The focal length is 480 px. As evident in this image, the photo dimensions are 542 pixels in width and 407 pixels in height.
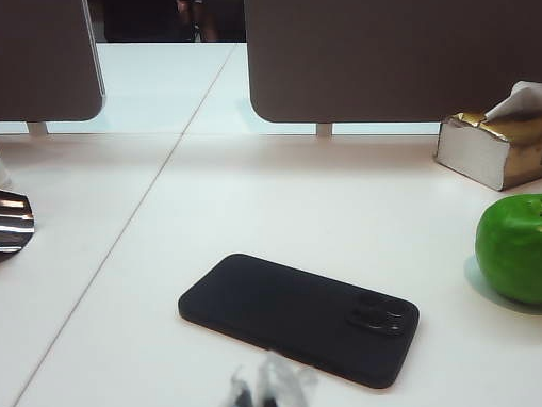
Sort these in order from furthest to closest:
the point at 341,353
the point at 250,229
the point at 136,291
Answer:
the point at 250,229
the point at 136,291
the point at 341,353

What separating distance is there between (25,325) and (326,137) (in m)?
0.442

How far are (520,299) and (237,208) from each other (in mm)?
275

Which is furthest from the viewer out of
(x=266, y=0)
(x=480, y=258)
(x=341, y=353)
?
(x=266, y=0)

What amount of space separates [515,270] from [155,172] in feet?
1.348

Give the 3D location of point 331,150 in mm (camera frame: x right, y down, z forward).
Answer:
(79, -69, 630)

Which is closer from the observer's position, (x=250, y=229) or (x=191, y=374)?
(x=191, y=374)

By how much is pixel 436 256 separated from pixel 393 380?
0.499ft

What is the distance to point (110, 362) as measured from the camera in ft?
1.039

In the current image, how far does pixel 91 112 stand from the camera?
26.19 inches

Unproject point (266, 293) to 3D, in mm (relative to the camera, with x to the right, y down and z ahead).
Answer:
(-3, 67, 356)

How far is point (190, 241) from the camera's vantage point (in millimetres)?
445

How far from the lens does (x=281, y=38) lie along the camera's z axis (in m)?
0.612

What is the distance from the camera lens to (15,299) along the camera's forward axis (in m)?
0.381

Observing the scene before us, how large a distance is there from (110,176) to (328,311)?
0.349 metres

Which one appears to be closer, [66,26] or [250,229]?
[250,229]

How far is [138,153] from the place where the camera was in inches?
25.09

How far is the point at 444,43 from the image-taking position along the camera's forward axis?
603 millimetres

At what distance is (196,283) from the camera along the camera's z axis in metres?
0.370

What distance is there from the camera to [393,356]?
0.969 feet

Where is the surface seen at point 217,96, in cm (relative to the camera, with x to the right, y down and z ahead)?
(-9.4, -19.0, 87.4)

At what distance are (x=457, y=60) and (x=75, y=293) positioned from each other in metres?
0.517
